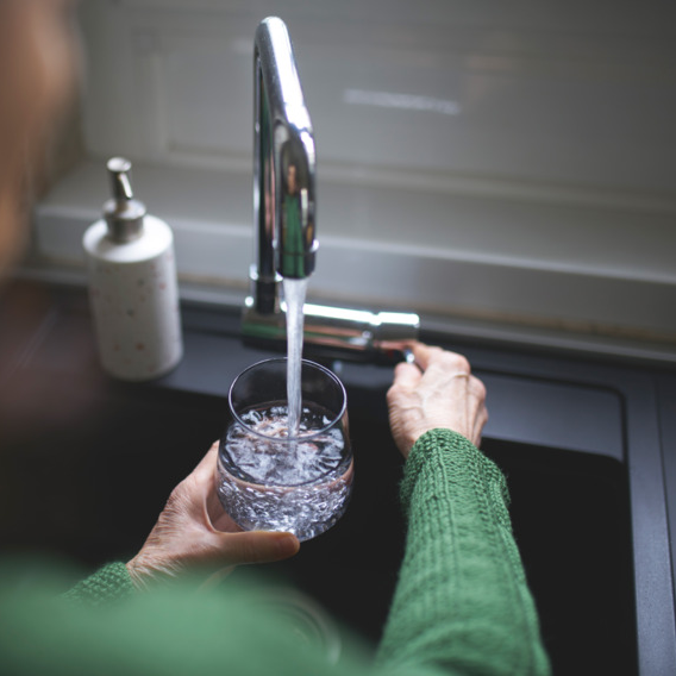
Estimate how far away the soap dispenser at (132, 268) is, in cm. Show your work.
Endpoints: (119, 156), (141, 380)
Physical size ≈ 24.1 cm
Apparent size = √((141 − 119)² + (380 − 156)²) = 225 px
Focal length ≈ 760 px
Distance from the camera = focal length × physical size ÷ apparent size = 760 × 24.1 ÷ 225 = 81.4 cm
